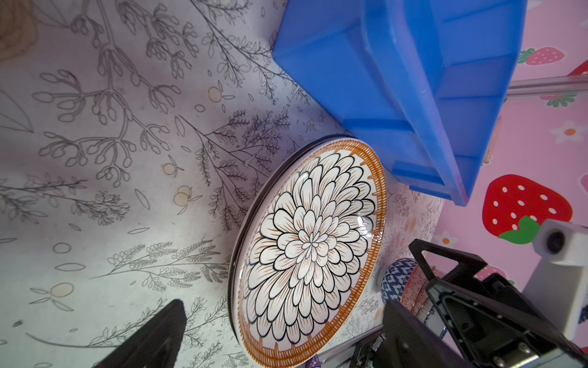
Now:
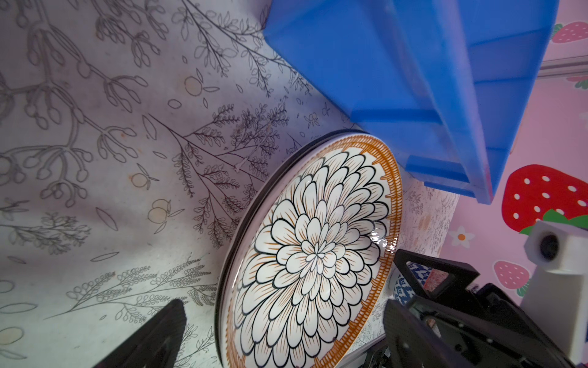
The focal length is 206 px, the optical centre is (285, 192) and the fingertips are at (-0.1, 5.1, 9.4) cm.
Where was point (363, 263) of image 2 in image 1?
[352, 254]
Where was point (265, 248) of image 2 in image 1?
[268, 233]
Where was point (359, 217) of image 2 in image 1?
[349, 213]
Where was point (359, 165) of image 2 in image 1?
[349, 165]
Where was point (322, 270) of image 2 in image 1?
[316, 258]
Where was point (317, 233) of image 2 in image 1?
[312, 224]
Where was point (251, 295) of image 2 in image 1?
[255, 273]
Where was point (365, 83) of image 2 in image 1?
[354, 97]
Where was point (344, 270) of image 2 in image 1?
[335, 260]
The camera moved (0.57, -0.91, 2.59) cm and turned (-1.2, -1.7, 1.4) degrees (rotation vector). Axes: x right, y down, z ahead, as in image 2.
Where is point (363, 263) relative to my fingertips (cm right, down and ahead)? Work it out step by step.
Match in image 1: (352, 254)
Lens distortion: small
Without the rotation = (352, 254) rotated by (1.2, 1.7, -1.4) degrees = (360, 248)
Disparity in y = 248 - 263 = -15 px
Pixels from centre = 248 - 192 = 56 px
Depth = (focal length * move down - pixels from centre * move ahead) / disparity = (206 * (-0.91) - 56 * 2.59) / (-15) = (-187.46 - 145.04) / (-15) = -332.5 / (-15) = 22.2 cm
Right of the camera ≈ 8.4 cm
Down from the camera ≈ 7.1 cm
From the fingertips = (right, down, depth) - fingertips = (8.4, 7.1, 22.2) - (-0.1, 5.1, 9.4) = (8.5, 2.0, 12.8) cm
If I closed now, would that point be between the fingertips? no
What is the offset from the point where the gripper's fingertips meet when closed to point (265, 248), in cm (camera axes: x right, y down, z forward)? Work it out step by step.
Match in image 1: (268, 233)
Lens distortion: small
Without the rotation = (268, 233) rotated by (1.2, 1.7, -1.4) degrees = (275, 229)
Disparity in y = 229 - 248 = -19 px
Pixels from centre = 229 - 192 = 37 px
Depth = (focal length * move down - pixels from centre * move ahead) / disparity = (206 * (-0.91) - 37 * 2.59) / (-19) = (-187.46 - 95.83) / (-19) = -283.29 / (-19) = 14.9 cm
Right of the camera ≈ -1.4 cm
Down from the camera ≈ 3.8 cm
From the fingertips = (right, down, depth) - fingertips = (-1.4, 3.8, 14.9) - (-0.1, 5.1, 9.4) = (-1.3, -1.3, 5.5) cm
If I closed now, would that point be between the fingertips? no
